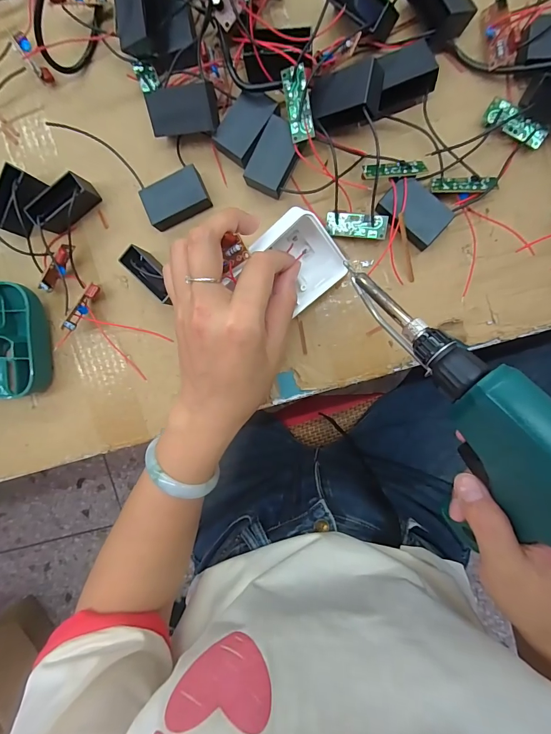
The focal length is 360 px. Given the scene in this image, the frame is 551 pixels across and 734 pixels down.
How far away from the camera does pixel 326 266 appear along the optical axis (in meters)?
0.269

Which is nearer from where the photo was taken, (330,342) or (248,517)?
(330,342)

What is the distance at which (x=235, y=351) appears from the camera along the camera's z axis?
8.37 inches

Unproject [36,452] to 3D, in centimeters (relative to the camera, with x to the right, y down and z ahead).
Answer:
(-21.2, 7.6, 32.0)

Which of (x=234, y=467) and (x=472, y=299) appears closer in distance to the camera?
(x=472, y=299)

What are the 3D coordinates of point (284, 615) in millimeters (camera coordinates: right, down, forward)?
(6, 160, 231)

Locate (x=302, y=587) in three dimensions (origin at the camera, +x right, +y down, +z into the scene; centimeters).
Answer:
(2.1, 16.8, 27.3)

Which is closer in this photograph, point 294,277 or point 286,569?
point 294,277

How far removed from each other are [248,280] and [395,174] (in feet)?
0.456

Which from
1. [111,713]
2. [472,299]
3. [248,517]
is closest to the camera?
[111,713]

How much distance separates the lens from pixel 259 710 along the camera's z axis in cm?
18.0

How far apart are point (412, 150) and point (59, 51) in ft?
0.938

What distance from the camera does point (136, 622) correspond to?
0.886ft

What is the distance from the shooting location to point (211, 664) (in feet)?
0.650

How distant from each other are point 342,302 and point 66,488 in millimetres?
1187

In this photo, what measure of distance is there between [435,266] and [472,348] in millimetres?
69

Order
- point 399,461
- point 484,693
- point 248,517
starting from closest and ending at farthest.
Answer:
1. point 484,693
2. point 248,517
3. point 399,461

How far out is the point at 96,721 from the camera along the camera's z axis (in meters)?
0.209

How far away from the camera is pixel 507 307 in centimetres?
27.1

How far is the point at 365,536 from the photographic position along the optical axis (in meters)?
0.353

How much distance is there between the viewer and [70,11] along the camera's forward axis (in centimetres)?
27.5

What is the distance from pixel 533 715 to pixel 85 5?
0.549 metres

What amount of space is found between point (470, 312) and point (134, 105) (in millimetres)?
316
